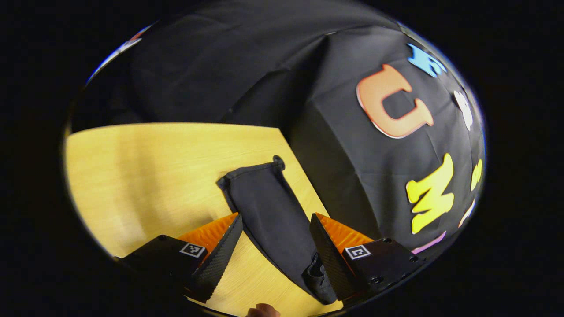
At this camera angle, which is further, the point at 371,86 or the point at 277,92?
the point at 277,92

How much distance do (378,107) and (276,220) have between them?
1.739ft

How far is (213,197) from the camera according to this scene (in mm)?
225

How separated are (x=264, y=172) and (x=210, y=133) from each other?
0.581 ft

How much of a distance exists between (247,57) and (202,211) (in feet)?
2.043

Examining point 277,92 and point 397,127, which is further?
point 277,92

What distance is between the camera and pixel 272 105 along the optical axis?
60.4 centimetres

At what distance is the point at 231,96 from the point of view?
1.915ft

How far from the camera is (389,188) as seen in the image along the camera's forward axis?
1.372 ft

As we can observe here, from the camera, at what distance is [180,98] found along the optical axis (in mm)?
480

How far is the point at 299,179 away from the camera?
533 mm

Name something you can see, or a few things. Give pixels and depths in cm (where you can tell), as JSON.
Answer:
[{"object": "jeans", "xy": [268, 207], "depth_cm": 31.2}, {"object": "worktop", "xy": [141, 167]}]

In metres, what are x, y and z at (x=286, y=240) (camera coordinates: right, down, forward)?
(0.014, 0.217, 0.291)

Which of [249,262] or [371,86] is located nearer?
[249,262]

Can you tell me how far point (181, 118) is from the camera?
0.556 metres

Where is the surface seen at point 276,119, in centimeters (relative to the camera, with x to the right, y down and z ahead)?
(-1.6, -22.1, 62.3)

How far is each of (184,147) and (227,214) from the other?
0.163 m

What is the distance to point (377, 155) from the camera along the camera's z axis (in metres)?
0.419
